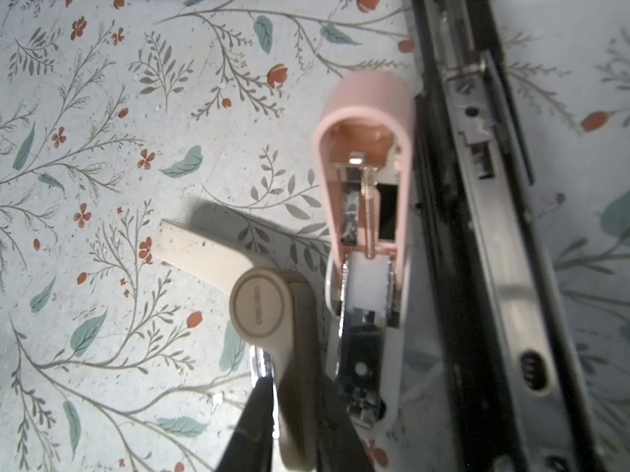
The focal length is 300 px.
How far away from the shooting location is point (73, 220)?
178mm

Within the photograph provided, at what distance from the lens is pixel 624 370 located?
0.102 m

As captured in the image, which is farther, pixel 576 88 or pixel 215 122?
pixel 215 122

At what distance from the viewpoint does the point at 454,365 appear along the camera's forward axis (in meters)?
0.109

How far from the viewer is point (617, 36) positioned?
11.3cm

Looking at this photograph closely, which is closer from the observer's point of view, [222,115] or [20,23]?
[222,115]

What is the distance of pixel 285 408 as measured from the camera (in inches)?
3.50

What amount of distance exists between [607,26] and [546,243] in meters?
0.078

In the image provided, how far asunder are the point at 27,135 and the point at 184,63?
0.140 m

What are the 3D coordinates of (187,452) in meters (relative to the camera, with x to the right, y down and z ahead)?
(-0.058, 0.092, 0.138)

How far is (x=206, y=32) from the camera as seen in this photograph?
0.167m

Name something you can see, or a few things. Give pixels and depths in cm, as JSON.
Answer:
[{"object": "black stapler", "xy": [485, 239], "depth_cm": 9.2}]

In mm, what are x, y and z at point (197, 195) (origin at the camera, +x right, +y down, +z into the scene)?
(-62, -20, 155)

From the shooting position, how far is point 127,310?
158 mm

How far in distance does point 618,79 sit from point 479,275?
0.288ft

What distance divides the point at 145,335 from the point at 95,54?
18.2cm

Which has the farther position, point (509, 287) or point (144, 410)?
point (144, 410)

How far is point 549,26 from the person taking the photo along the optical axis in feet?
0.391
